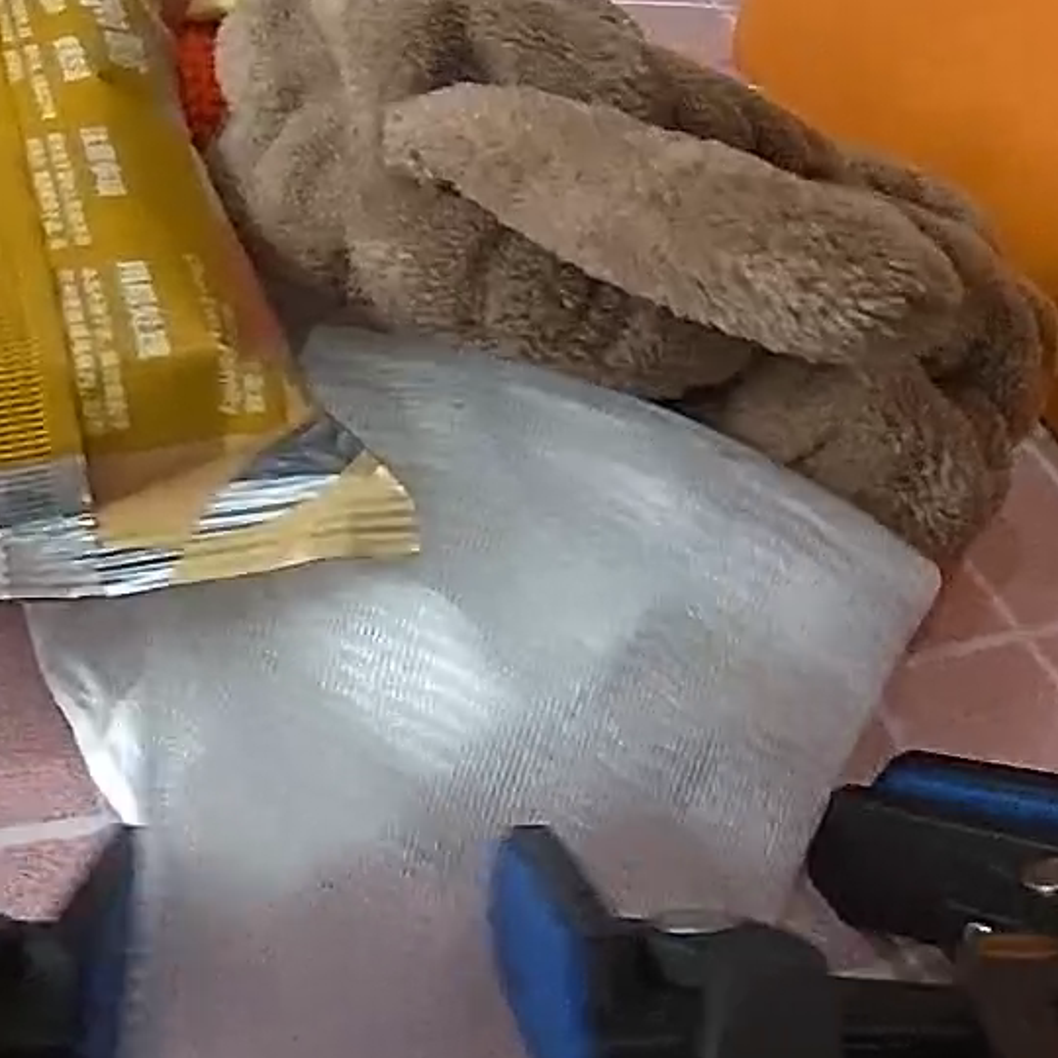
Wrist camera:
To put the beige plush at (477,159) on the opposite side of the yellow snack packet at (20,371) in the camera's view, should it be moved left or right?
left
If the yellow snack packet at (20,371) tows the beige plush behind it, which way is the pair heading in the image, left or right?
left
